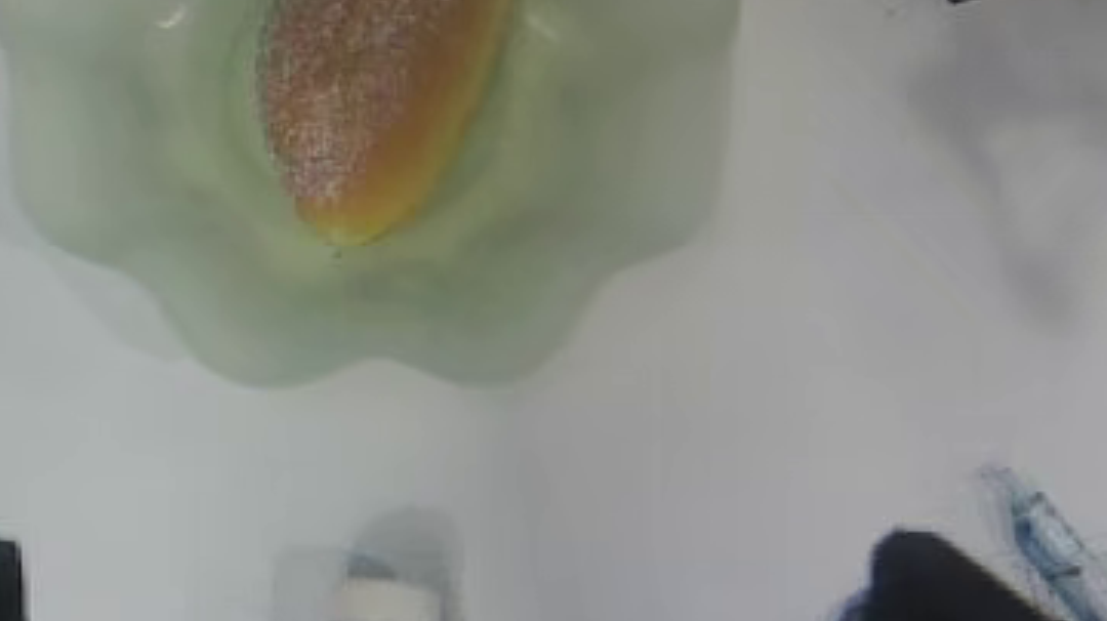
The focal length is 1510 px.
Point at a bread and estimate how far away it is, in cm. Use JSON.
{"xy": [392, 16], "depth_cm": 42.4}
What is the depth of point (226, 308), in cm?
43.7
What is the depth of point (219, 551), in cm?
45.3
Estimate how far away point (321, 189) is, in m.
0.435
